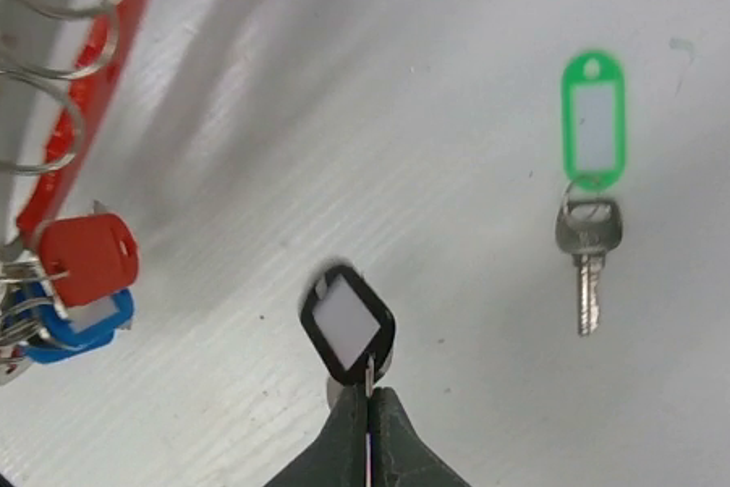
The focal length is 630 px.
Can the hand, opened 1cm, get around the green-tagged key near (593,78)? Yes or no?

no

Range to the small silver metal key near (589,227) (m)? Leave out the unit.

0.236

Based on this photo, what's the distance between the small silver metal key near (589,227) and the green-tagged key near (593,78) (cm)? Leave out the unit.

5.3

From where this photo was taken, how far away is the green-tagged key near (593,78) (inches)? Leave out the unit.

8.8

